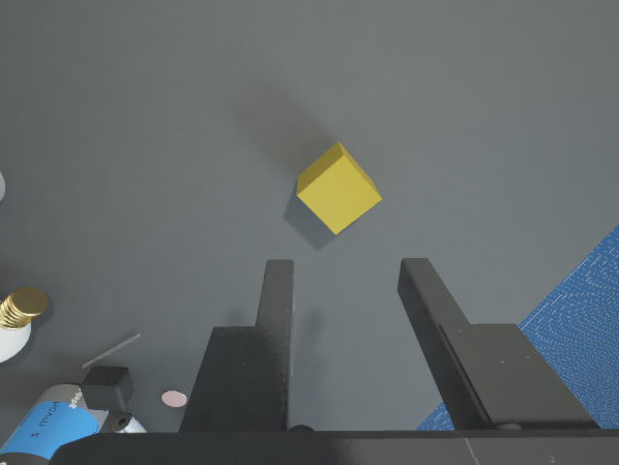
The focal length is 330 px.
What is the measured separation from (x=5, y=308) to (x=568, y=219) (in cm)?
42.5

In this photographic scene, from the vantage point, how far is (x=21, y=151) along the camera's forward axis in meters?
0.22

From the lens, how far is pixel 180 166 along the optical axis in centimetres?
23.0

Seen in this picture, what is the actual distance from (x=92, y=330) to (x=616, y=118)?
436mm

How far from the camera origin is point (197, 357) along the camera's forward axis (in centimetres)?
31.7

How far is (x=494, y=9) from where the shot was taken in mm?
191

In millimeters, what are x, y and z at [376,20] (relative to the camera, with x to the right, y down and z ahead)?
(38, -122, 192)

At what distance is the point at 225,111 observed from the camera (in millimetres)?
214

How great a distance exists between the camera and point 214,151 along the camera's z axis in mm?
226

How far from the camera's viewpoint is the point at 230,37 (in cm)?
19.5

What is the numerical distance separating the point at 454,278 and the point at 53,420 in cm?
37.5

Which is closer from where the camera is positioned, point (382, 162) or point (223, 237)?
point (382, 162)

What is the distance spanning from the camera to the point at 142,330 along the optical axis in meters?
0.30

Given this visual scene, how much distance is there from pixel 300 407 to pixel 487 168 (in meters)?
0.29

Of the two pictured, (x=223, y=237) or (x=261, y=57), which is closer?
(x=261, y=57)

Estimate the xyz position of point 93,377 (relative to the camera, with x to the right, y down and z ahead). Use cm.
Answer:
(-20.3, 13.6, 30.7)
